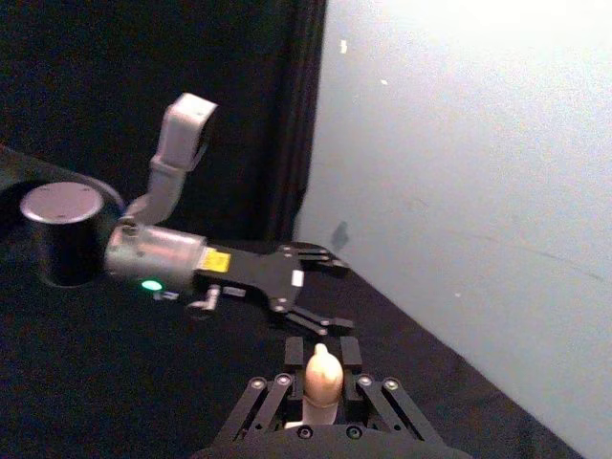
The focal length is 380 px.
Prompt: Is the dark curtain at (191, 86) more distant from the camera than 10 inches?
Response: yep

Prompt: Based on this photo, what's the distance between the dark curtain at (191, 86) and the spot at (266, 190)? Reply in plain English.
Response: Estimated: 12.4 inches.

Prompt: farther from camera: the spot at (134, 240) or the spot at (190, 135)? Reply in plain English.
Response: The spot at (134, 240), I'd say.

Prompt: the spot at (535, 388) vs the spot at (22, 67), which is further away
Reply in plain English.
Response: My answer is the spot at (22, 67).

